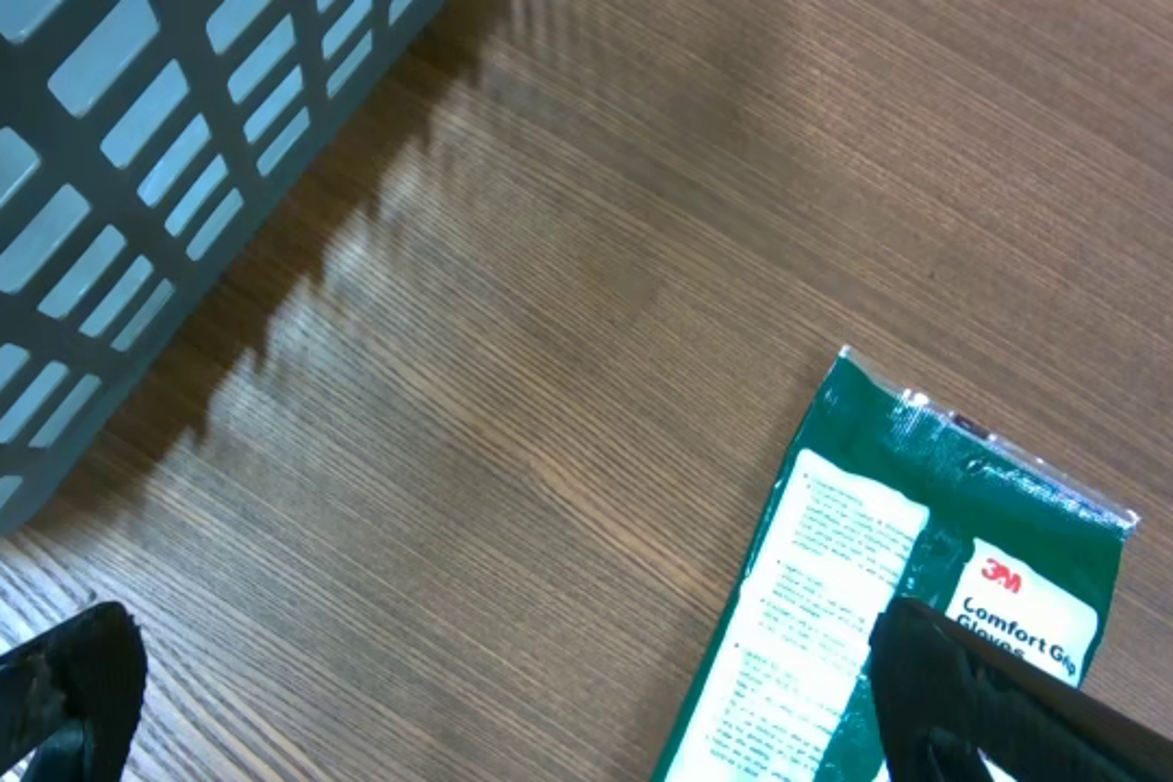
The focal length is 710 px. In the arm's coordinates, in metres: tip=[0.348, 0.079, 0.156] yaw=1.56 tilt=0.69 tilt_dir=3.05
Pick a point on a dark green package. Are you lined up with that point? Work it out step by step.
Dark green package: pixel (917, 511)
Going straight down, the gripper lands at: (478, 587)
Gap right in the image ≈ 0.166 m
Gap up in the image ≈ 0.030 m
Image right, in the arm's axes = (cos(yaw), sin(yaw)) = (cos(1.56), sin(1.56)) = (0.011, 1.000)
Image up, in the arm's axes = (-sin(yaw), cos(yaw)) = (-1.000, 0.011)
Move = gap right · image right + gap up · image up = 0.166 · (0.011, 1.000) + 0.030 · (-1.000, 0.011) = (-0.028, 0.166) m
New position = tip + move = (0.348, 0.079) + (-0.028, 0.166) = (0.320, 0.245) m
Distance to move = √((-0.028)² + 0.166²) = 0.168 m
Lined up (within 0.02 m)? 0.168 ≥ 0.02, so no
